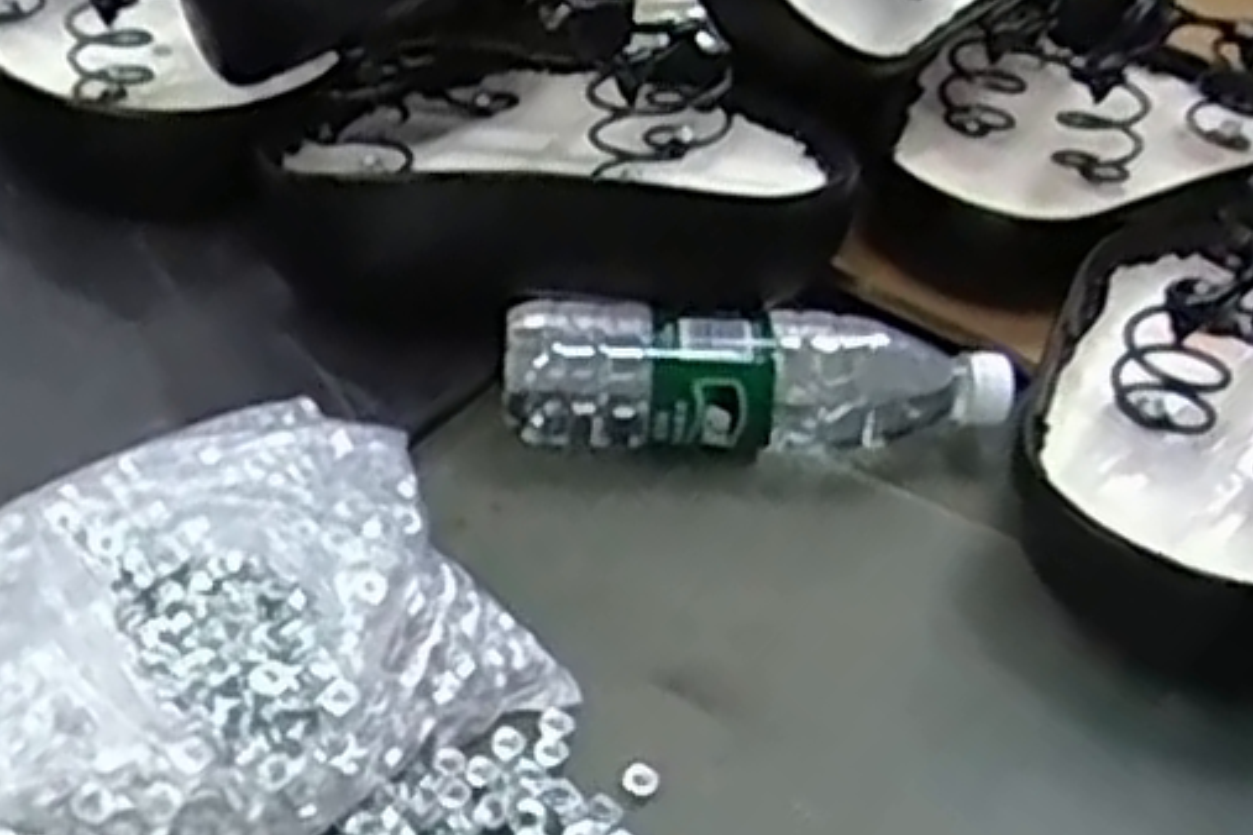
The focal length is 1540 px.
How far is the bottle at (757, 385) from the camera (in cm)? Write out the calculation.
Edges: (501, 369), (1016, 395)
True span ~ 23.5 cm
Apparent span = sqrt((1016 - 501)**2 + (395 - 369)**2) = 516 px
Depth = focal length * true span / apparent span = 1540 * 23.5 / 516 = 70.1 cm
